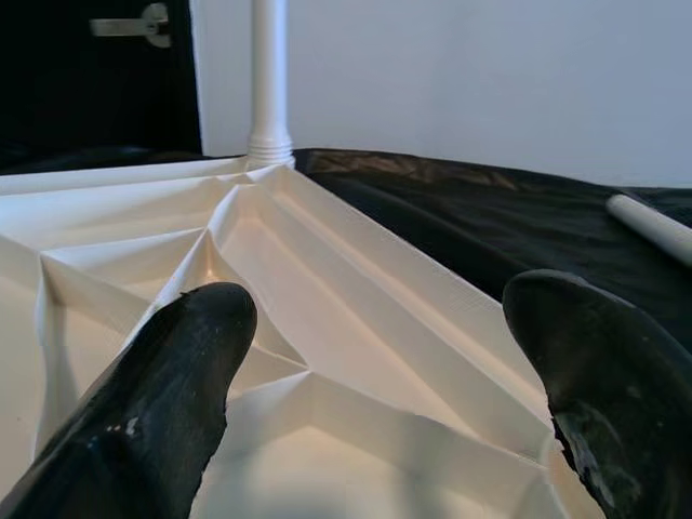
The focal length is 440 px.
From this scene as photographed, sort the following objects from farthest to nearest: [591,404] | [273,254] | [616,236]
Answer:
[616,236]
[273,254]
[591,404]

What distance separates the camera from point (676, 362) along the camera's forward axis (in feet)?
0.20

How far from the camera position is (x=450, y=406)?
0.690ft

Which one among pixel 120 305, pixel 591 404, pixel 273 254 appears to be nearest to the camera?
pixel 591 404

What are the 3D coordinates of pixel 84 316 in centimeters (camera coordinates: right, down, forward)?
(-15.0, 3.6, 24.8)

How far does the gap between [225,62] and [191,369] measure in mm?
660

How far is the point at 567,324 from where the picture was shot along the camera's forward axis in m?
0.08

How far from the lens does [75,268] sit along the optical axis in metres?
0.26

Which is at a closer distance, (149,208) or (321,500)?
(321,500)

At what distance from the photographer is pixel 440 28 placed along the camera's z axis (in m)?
0.61

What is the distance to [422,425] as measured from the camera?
0.18 meters

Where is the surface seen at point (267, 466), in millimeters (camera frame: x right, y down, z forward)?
(-33, 90, 183)

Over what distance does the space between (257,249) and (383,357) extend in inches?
6.15

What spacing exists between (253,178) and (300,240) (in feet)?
0.43

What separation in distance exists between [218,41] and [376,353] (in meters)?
0.56

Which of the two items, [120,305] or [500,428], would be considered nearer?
[500,428]

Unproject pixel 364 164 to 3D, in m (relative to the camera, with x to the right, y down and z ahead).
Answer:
(0.024, -0.116, 0.572)

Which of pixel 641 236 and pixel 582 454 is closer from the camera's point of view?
pixel 582 454

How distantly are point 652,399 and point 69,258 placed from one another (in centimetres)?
30.8

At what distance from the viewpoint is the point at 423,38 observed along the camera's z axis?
62.0 cm

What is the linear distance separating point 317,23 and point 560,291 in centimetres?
62.6

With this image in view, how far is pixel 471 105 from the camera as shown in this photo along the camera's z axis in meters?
0.66

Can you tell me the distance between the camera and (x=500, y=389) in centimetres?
19.8
